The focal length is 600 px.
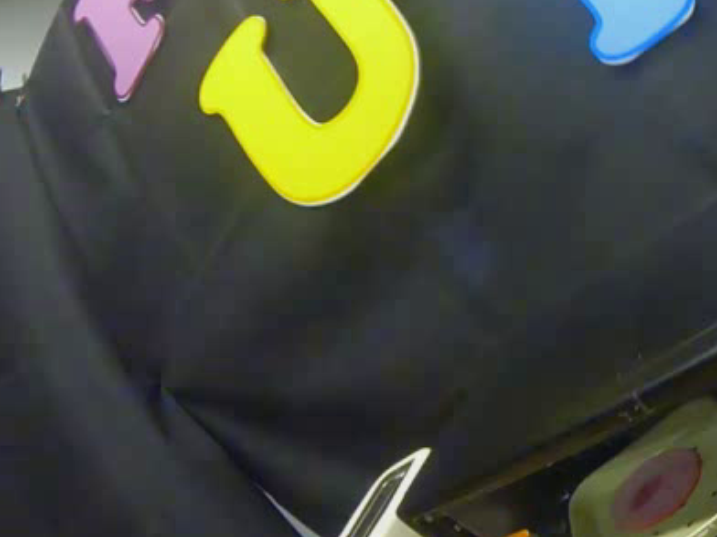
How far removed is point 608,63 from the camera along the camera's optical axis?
1.730ft

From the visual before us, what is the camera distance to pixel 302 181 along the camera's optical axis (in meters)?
0.796

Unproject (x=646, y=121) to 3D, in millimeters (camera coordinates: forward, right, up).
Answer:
(526, 278, 176)

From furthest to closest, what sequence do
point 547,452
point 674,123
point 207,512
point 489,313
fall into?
point 207,512, point 489,313, point 674,123, point 547,452

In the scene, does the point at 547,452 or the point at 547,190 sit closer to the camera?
the point at 547,452

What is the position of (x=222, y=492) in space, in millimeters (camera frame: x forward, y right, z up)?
(1433, -423, -613)

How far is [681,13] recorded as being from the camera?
0.467 metres

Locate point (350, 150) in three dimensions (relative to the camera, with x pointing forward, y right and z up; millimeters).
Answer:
(736, -19, 163)

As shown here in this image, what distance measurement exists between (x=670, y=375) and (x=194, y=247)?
34.69 inches

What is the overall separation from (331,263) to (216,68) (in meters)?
0.377

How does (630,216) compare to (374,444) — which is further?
(374,444)

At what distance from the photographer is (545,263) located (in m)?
0.650

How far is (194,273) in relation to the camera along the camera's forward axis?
1030mm

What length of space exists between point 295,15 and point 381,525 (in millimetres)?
674

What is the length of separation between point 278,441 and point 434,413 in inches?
17.81

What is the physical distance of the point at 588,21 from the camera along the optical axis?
0.524m

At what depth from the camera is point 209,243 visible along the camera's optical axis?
0.972 metres

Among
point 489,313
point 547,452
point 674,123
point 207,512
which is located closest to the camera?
point 547,452

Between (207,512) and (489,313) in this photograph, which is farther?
(207,512)

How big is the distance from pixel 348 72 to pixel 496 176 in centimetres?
24.6

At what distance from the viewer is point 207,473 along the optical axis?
1438 mm

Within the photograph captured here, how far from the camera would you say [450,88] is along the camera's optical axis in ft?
2.084

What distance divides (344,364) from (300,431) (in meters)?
0.275
